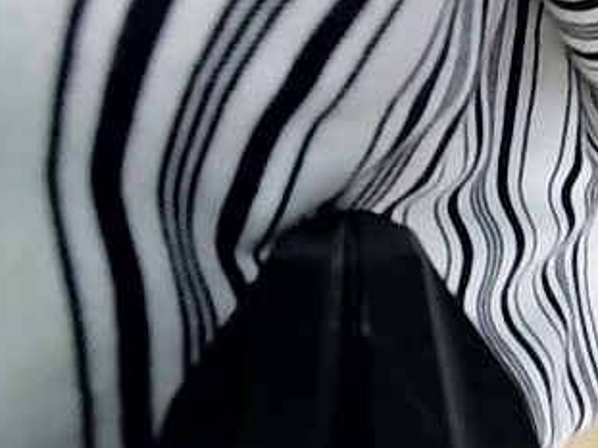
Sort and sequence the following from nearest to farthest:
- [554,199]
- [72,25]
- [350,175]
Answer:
[72,25] → [350,175] → [554,199]

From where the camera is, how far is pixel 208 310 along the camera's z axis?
0.080 m

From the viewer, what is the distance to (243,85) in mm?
71

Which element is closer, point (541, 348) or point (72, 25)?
point (72, 25)

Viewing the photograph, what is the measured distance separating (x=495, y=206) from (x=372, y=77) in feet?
0.161

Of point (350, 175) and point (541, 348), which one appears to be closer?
point (350, 175)

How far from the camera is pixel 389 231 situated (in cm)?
7.5

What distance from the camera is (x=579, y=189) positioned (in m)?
0.133

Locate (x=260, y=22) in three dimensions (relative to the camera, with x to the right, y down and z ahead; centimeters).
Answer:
(-0.5, -2.4, 6.9)

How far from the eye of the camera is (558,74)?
0.388 ft

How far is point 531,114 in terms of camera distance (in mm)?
117

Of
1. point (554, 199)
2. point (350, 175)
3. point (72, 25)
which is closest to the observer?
point (72, 25)

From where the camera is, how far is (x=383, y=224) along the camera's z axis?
7.7 cm

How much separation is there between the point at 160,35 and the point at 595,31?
0.089 m

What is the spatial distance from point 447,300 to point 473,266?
2.11 inches

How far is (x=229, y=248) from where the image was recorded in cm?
8.2

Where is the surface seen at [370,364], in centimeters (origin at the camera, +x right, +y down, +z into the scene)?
(0.7, 1.5, 6.2)

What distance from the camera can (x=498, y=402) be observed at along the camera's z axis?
6.1 centimetres

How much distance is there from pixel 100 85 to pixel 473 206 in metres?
0.075

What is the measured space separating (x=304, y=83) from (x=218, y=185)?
1.8 cm

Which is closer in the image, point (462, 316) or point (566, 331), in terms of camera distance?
point (462, 316)

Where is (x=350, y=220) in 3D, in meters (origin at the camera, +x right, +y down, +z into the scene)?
(0.007, -0.001, 0.079)
